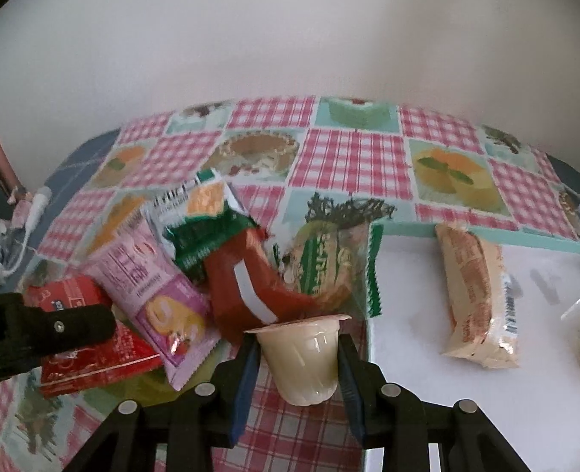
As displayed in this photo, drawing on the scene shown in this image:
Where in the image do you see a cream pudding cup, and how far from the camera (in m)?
[304,354], 0.096 m

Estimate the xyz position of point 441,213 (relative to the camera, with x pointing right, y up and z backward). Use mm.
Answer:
(142, 25, -218)

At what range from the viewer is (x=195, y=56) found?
1.255 feet

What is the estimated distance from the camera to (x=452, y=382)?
0.396 ft

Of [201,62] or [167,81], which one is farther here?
[167,81]

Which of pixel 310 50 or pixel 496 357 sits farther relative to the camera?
pixel 310 50

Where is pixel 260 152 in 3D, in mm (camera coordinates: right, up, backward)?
(-35, 101, -307)

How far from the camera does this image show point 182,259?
17.6cm

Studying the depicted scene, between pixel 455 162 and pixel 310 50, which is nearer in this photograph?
pixel 455 162

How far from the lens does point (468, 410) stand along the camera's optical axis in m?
0.05

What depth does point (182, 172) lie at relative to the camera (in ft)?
1.00

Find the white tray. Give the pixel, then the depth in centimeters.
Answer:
[418, 375], 12.8 centimeters

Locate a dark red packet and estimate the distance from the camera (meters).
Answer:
(246,286), 0.142 meters

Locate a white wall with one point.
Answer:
[290, 33]

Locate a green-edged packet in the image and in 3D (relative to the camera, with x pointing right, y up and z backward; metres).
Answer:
(328, 264), at (0.023, -0.017, -0.154)

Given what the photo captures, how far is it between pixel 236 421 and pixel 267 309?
0.237 ft

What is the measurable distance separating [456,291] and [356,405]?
118mm

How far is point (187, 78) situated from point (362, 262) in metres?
0.48

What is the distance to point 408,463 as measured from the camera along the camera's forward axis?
0.127 ft

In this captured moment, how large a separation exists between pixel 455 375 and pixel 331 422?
0.275ft

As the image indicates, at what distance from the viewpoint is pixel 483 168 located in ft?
0.86

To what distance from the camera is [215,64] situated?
0.39 meters

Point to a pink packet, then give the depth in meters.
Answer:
[148,286], 0.139 meters
